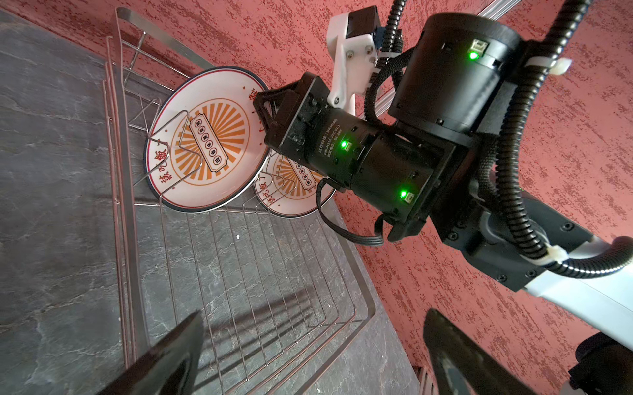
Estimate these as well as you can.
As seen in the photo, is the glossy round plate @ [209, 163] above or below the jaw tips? In the photo, the glossy round plate @ [209, 163] is above the jaw tips.
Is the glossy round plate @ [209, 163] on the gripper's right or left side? Left for the glossy round plate @ [209, 163].
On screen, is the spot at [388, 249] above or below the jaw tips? In the photo, the spot at [388, 249] is above the jaw tips.
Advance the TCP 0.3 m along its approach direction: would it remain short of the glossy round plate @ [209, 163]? No.
